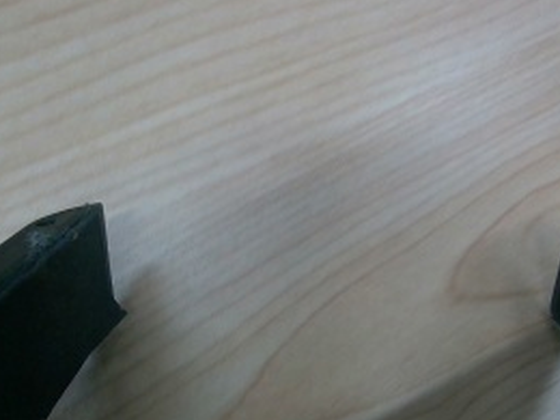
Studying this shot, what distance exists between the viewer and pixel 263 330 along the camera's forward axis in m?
0.098

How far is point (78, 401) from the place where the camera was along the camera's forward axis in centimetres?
9.3

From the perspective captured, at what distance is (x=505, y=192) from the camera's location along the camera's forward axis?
109 mm

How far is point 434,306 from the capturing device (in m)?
0.099

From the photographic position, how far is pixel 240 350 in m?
0.096

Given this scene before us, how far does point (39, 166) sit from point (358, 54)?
0.087 m

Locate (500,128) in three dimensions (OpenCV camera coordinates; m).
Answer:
(0.056, -0.021, 0.116)

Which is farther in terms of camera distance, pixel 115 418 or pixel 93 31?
pixel 93 31

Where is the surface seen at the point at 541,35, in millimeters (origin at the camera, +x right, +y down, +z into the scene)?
(73, -49, 128)

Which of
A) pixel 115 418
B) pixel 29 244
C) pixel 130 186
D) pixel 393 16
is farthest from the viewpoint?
pixel 393 16

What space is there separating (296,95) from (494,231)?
5.9cm

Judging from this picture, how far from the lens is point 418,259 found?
0.103m

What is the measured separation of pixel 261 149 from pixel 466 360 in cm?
6.6

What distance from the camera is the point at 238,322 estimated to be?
3.89 inches

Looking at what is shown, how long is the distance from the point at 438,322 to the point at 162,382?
5.8 cm

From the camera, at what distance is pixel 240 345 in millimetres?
97

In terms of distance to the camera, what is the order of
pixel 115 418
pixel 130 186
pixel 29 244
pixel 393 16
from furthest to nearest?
pixel 393 16, pixel 130 186, pixel 115 418, pixel 29 244

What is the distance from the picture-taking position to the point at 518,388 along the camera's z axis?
3.62 inches

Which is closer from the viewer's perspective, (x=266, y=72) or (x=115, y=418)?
(x=115, y=418)

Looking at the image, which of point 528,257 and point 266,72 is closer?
point 528,257

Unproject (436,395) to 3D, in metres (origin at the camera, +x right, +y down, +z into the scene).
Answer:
(0.031, 0.037, 0.092)

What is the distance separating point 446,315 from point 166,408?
60 millimetres

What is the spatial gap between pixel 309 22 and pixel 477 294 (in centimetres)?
8.5
